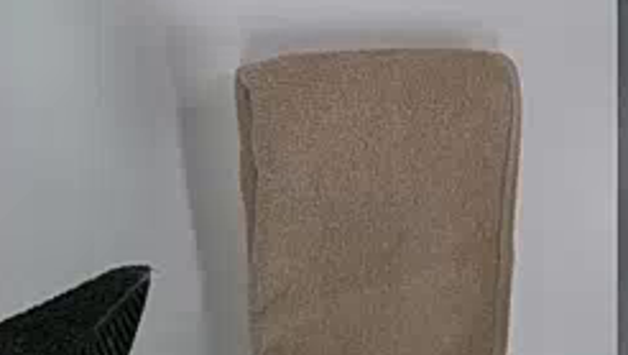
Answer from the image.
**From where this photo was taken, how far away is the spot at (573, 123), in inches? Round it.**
The depth is 16 in.

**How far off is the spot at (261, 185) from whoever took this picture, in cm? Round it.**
It's 27 cm away.

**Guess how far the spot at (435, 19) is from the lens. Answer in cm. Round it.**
Approximately 33 cm.

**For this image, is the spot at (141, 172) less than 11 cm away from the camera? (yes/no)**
No.

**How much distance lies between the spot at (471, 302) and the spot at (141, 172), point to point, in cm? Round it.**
approx 21 cm

